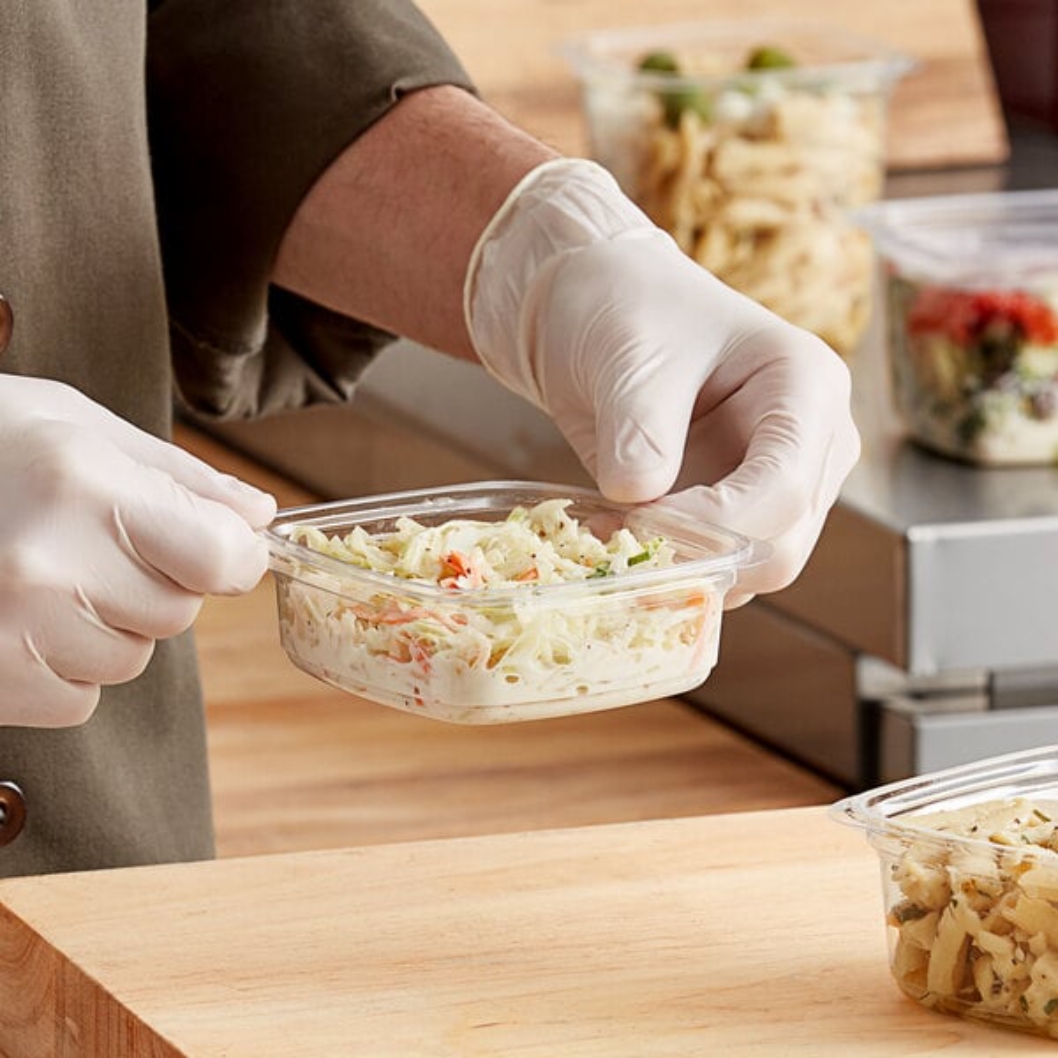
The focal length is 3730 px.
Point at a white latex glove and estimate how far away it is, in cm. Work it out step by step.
Position in the image: (662, 367)
Edges: (496, 216), (824, 519)
Apparent size = √((824 - 496)² + (519 - 216)²) = 447 px
Real size ≈ 13.4 cm
Distance from the camera = focal length × real size / apparent size = 3730 × 13.4 / 447 = 111.8 cm
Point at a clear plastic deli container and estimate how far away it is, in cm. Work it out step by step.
Position in the image: (503, 598)
Edges: (277, 595), (722, 605)
Apparent size = √((722 - 277)² + (605 - 595)²) = 445 px
Real size ≈ 12.0 cm
Distance from the camera = focal length × real size / apparent size = 3730 × 12.0 / 445 = 100.6 cm
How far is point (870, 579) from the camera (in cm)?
144.8
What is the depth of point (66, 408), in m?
0.98
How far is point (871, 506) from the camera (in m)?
1.46
